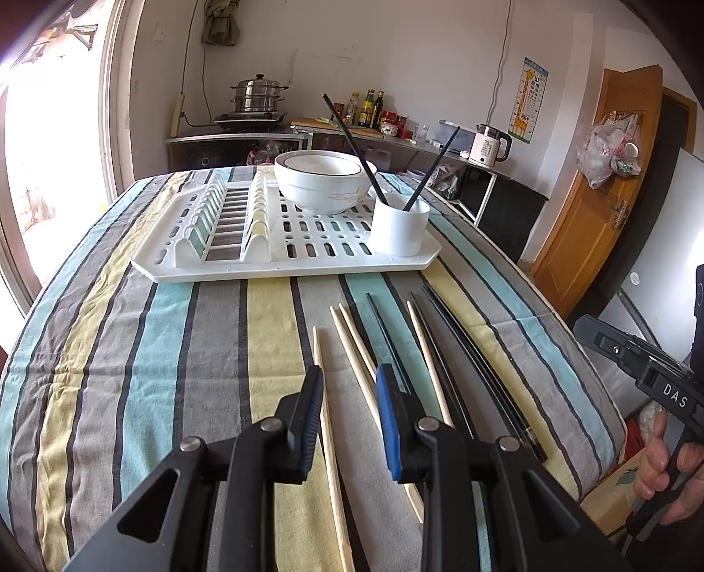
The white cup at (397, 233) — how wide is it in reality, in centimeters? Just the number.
6.4
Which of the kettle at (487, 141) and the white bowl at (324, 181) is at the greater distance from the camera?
kettle
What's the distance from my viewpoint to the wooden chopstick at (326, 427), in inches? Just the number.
6.6
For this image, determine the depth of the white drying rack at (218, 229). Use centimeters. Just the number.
32.3
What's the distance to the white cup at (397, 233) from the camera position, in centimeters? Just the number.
30.6
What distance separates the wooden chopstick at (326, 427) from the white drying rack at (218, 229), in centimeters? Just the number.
28.6
